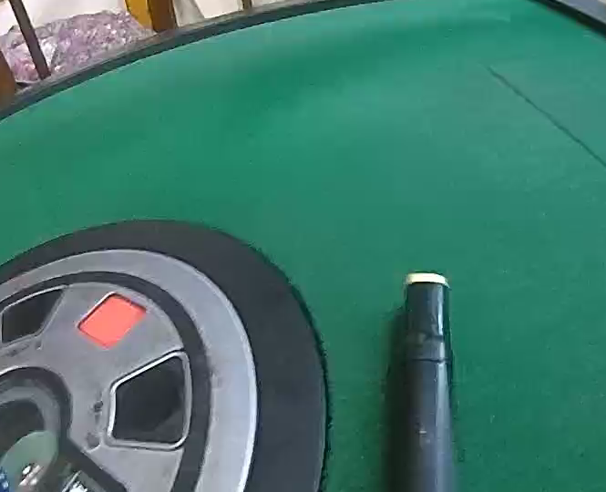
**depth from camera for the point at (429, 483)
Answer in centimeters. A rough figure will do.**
About 12 centimeters from the camera.

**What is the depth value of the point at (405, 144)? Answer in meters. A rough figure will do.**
The camera is 0.27 meters from the point at (405, 144).

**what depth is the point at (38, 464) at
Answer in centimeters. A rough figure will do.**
Approximately 16 centimeters.

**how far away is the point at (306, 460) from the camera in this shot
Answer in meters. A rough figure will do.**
Estimated at 0.14 meters.

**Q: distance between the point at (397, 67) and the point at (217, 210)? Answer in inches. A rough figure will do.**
7 inches

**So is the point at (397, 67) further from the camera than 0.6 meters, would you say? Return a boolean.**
false

